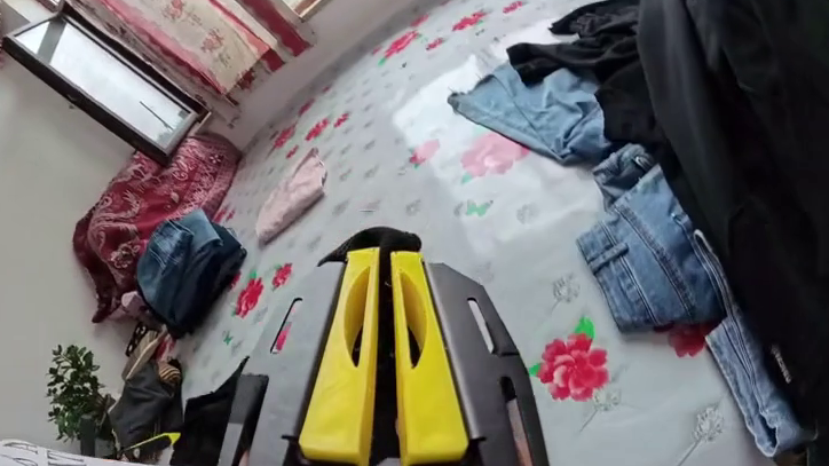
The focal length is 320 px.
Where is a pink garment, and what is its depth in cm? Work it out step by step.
Pixel: (301, 189)
Edge pixels: (258, 237), (323, 164)
Size in pixels = √((323 − 258)² + (237 − 164)²) = 98 px
True size ≈ 31.7 cm
Depth = focal length × true size ÷ size in pixels = 320 × 31.7 ÷ 98 = 103.5 cm
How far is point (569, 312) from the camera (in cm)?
34.3
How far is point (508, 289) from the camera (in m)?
0.41
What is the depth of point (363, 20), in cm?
146.9
